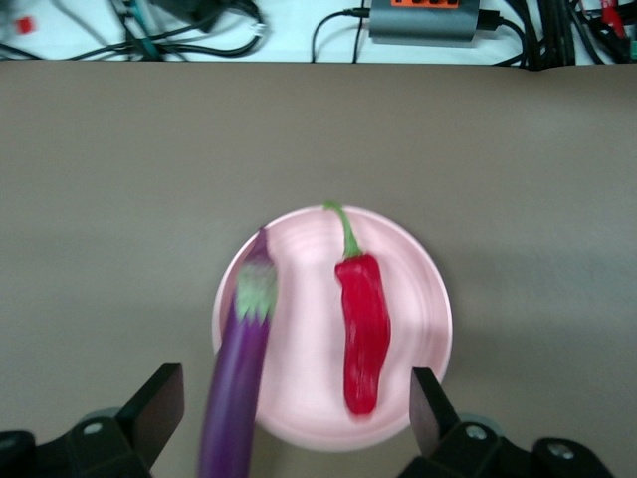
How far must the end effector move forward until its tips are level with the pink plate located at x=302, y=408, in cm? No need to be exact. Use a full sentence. The axial distance from the jaws to the pink plate located at x=302, y=408 is 16 cm.
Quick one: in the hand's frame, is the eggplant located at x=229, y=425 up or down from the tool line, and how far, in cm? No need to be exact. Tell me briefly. You'd move 9 cm down.
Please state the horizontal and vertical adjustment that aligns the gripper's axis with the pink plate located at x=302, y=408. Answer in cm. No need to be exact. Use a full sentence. The gripper should go 1 cm to the left and 10 cm down.
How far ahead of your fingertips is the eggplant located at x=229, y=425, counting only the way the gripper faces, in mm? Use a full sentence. Only counting the approach direction, the eggplant located at x=229, y=425 is forward of the fingertip plane by 117 mm.
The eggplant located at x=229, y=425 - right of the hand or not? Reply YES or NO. NO
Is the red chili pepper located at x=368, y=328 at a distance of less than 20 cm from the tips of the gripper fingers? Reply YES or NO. YES
